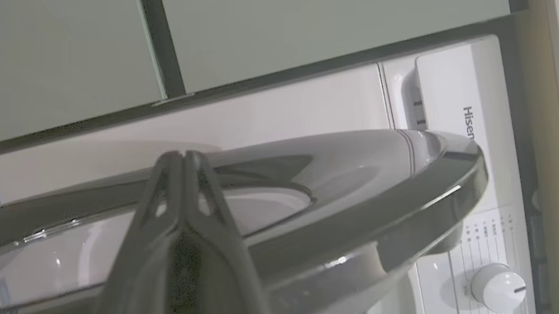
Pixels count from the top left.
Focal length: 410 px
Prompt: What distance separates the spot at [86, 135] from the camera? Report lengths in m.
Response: approximately 0.521 meters

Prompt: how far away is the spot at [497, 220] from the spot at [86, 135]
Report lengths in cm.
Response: approximately 52.9 centimeters

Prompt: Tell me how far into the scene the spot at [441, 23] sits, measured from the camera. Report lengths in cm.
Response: approximately 47.1 centimeters

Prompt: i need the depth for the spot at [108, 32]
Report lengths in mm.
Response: approximately 485 millimeters

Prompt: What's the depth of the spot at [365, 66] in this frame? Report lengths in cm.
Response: approximately 48.0 centimeters

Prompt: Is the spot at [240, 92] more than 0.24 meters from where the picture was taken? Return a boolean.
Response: true

